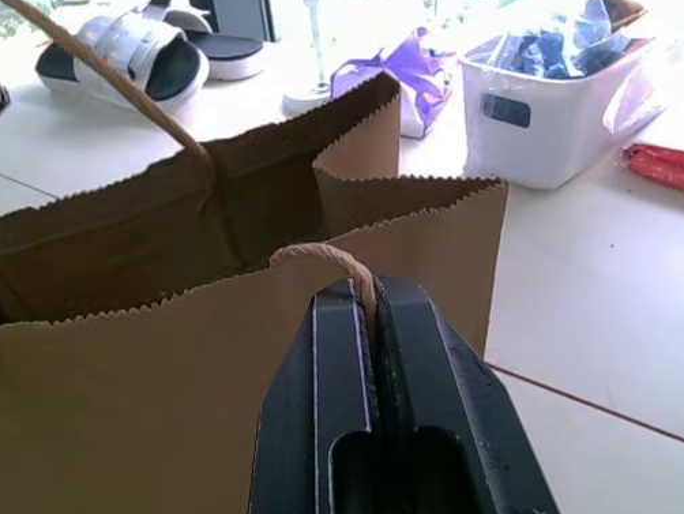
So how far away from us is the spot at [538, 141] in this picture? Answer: I'd say 0.372 m.
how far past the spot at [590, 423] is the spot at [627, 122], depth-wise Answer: Roughly 0.157 m farther from the camera.
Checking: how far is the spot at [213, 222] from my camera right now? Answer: 0.262 m from the camera.
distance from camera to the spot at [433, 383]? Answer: That's 0.067 m.
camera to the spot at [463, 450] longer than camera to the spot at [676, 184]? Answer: No.
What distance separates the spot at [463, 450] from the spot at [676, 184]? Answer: Somewhere around 0.395 m.
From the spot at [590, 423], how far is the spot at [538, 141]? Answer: The distance is about 0.197 m.
